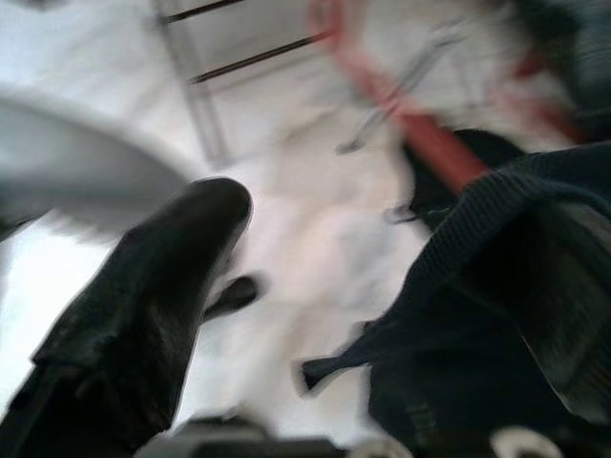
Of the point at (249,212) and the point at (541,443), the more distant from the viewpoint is the point at (249,212).
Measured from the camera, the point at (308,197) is 92.4 centimetres away.
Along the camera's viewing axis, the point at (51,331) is 6.6 centimetres out.
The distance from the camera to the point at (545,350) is 7.1 centimetres.
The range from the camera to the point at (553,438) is 5.9 centimetres.
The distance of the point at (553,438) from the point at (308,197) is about 87.0 centimetres.
